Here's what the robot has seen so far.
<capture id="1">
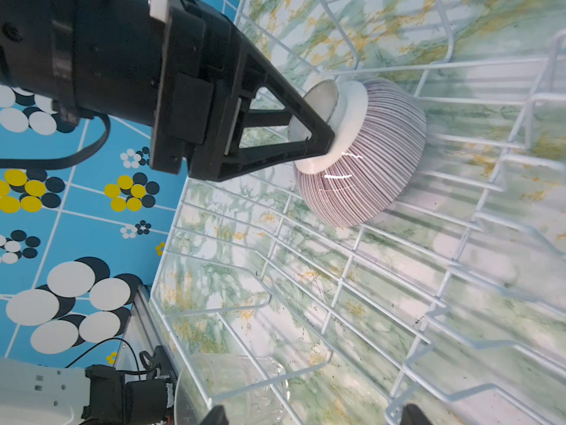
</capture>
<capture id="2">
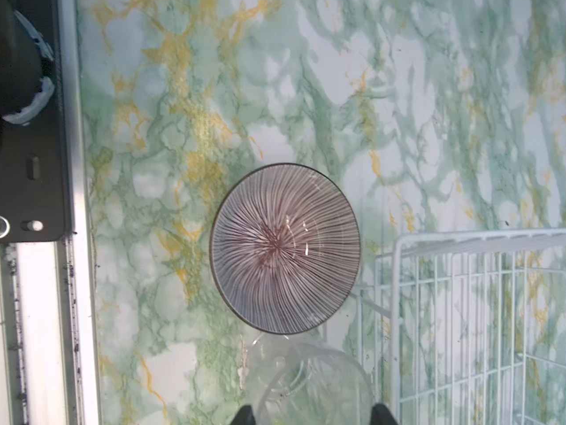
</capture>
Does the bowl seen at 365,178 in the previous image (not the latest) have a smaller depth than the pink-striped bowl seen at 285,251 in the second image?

yes

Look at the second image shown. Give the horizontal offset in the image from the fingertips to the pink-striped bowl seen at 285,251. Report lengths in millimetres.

left by 21

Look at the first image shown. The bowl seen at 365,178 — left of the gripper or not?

no

